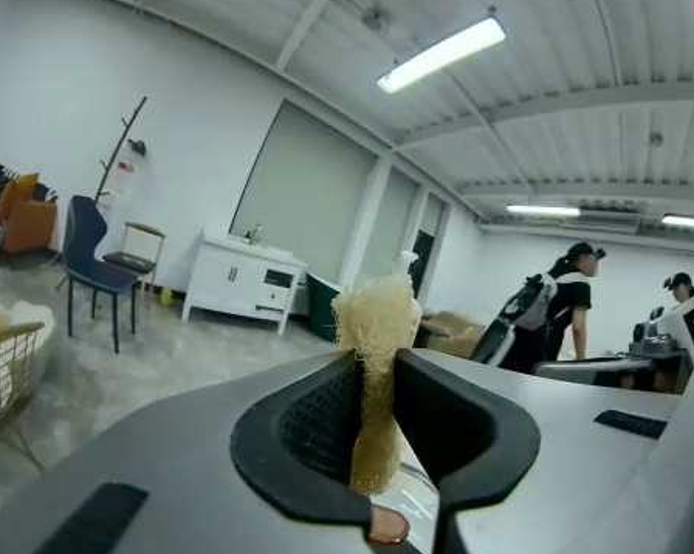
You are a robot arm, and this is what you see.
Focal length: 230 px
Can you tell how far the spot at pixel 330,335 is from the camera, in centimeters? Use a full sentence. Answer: The estimated depth of the spot at pixel 330,335 from the camera is 267.1 cm.
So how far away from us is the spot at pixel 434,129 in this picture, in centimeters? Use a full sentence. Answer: The distance between the lens and the spot at pixel 434,129 is 243.7 cm.
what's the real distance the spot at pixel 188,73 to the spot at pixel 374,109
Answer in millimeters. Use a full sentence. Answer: The direct distance between the spot at pixel 188,73 and the spot at pixel 374,109 works out to 2252 mm.
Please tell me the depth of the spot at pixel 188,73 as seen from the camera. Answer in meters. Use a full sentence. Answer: The camera is separated from the spot at pixel 188,73 by 1.698 m.
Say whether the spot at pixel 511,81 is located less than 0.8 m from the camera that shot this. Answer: No.
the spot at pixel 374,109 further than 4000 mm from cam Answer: No.
